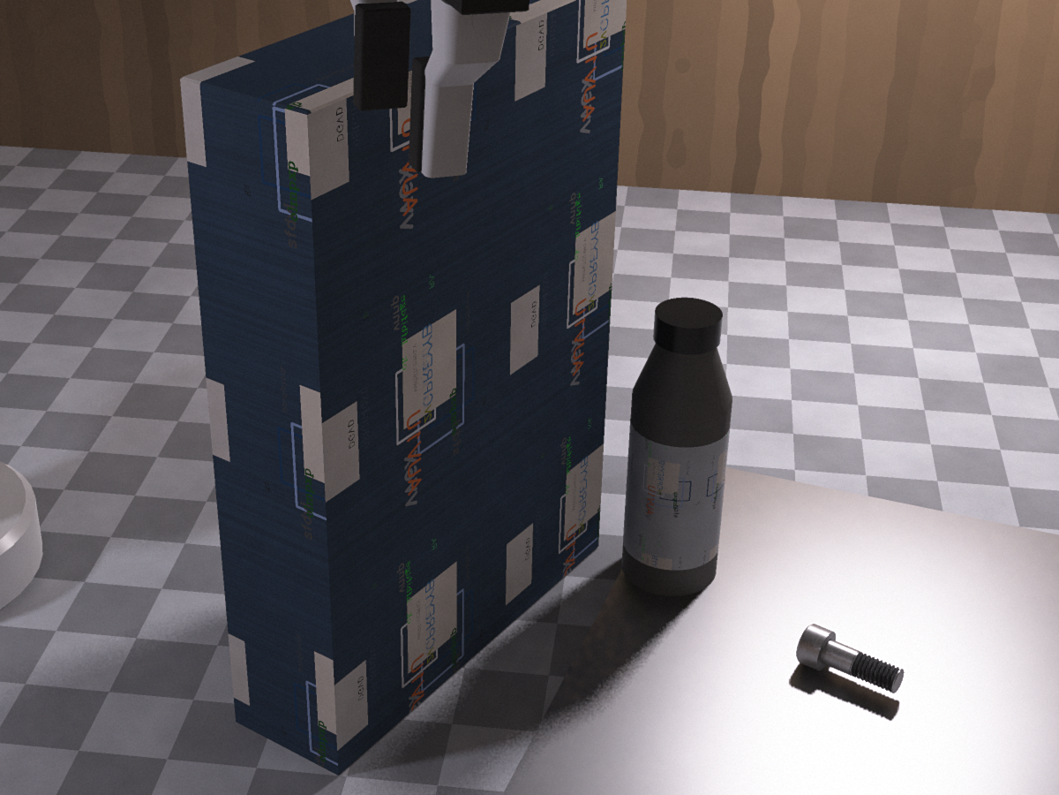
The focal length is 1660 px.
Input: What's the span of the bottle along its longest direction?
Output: 14.4 centimeters
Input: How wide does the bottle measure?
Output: 4.4 centimeters
